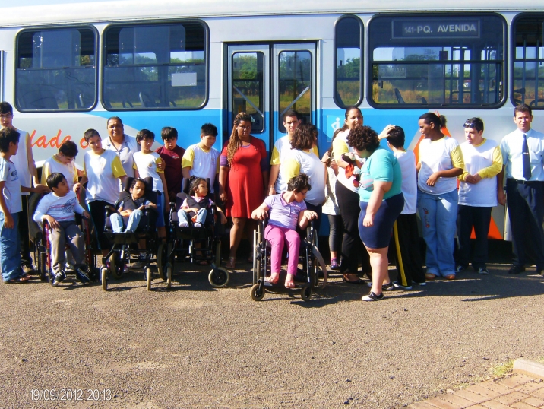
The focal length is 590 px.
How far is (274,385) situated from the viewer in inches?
159

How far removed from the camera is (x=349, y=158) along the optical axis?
6358mm

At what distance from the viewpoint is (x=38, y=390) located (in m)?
3.97

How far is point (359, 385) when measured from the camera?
4035mm

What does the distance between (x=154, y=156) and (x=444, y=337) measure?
13.2 ft

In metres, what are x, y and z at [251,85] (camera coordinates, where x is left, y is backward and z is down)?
(0.26, -7.69, -1.55)

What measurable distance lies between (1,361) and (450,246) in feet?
16.2

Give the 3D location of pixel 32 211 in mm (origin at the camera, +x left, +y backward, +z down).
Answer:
(2894, -7140, 87)

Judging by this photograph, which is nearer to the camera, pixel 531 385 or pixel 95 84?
pixel 531 385

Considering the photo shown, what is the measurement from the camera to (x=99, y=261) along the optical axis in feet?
27.1

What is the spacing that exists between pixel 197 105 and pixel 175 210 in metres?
1.65

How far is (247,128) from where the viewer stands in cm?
700

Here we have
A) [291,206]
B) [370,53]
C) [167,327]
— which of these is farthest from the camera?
[370,53]

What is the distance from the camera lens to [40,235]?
22.8ft

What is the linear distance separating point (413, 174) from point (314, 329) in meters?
2.34

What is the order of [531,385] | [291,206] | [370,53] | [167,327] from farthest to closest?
[370,53] → [291,206] → [167,327] → [531,385]

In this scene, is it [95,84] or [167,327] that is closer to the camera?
[167,327]

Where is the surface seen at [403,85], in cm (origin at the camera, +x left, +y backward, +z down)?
(-166, -750, -151)

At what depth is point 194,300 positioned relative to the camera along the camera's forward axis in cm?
616

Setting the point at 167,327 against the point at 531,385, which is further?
the point at 167,327

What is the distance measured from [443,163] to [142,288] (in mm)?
3710

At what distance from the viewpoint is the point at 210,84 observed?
772 centimetres

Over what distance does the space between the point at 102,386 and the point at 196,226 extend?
2.71m
